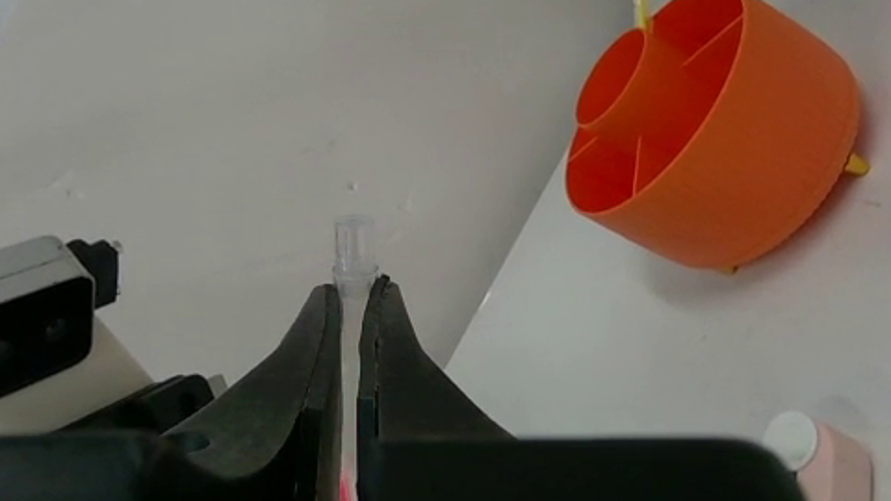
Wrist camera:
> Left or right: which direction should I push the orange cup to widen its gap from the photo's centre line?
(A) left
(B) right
B
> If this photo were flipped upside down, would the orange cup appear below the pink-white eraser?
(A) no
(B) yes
B
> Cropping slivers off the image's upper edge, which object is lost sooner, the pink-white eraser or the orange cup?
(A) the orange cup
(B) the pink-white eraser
A
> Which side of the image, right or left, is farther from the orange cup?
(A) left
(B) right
A
